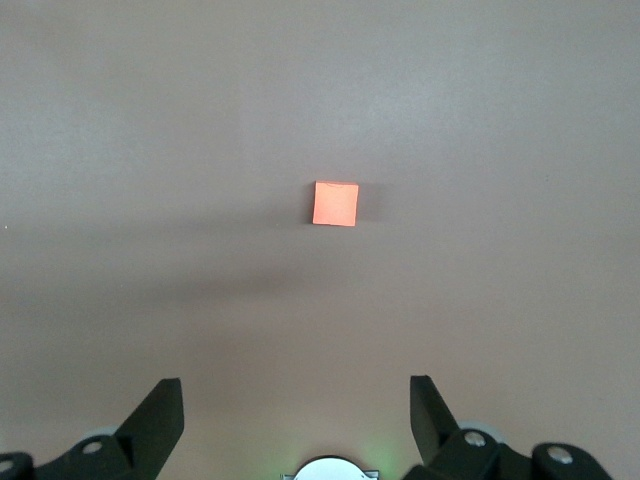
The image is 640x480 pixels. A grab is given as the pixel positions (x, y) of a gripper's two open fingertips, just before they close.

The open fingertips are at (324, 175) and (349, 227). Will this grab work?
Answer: Yes

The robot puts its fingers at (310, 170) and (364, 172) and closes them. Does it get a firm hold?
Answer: No

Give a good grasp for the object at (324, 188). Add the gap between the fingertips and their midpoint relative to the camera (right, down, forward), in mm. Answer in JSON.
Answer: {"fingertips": [[308, 201], [362, 203]], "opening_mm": 83, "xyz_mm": [20, -60, 603]}

